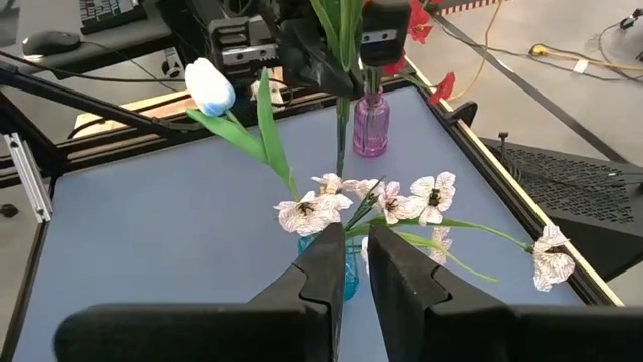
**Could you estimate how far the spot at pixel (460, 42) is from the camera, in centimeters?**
244.5

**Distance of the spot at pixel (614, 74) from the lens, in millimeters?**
2104

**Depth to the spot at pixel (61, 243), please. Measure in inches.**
20.3

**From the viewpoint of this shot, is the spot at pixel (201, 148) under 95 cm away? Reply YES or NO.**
YES.

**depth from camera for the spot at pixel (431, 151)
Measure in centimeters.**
59.7

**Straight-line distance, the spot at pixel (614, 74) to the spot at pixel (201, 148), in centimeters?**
267.2

